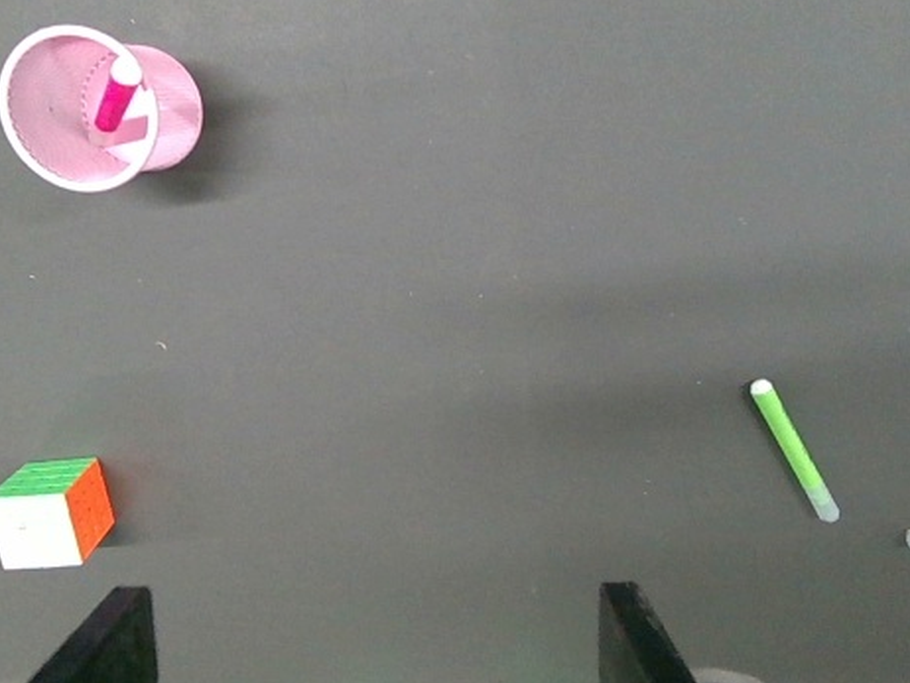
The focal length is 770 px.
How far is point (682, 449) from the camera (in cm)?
58.0
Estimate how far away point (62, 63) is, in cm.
45.9
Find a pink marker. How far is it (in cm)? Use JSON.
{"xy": [127, 71], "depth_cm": 40.6}
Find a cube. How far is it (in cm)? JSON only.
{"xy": [52, 512], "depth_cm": 53.9}
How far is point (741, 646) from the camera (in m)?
0.633
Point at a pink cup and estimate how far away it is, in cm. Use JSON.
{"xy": [52, 89], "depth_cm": 46.8}
